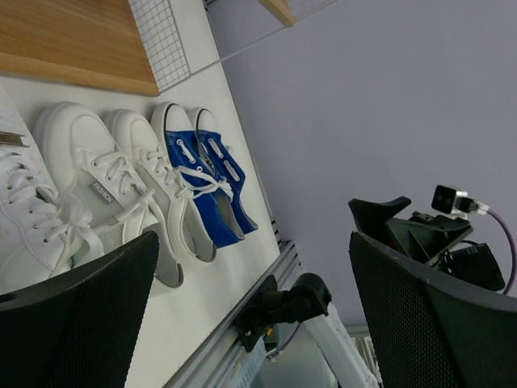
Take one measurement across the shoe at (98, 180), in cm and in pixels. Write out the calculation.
Actual size ≈ 23.2 cm
Endpoints: (45, 109), (177, 286)
Apparent size = √((177 − 45)² + (286 − 109)²) = 221 px
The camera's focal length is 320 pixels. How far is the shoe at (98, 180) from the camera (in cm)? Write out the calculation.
Distance = focal length × actual size / apparent size = 320 × 23.2 / 221 = 33.6 cm
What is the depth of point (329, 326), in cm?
57.3
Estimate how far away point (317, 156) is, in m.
0.87
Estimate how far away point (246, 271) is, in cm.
65.4
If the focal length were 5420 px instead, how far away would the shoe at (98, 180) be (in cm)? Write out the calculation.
Distance = focal length × actual size / apparent size = 5420 × 23.2 / 221 = 569.0 cm
